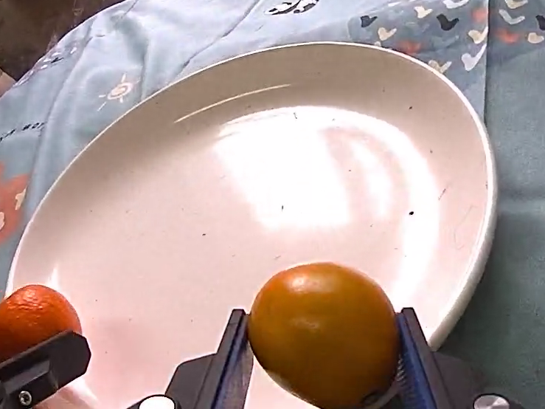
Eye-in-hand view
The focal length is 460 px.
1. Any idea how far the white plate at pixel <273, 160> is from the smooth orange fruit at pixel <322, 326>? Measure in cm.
The distance is about 16.0 cm.
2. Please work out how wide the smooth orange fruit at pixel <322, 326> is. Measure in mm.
Maybe 39 mm.
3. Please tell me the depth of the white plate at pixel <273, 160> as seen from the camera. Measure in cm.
Roughly 25.0 cm from the viewpoint.
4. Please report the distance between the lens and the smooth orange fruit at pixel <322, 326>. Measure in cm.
I'd say 10.1 cm.
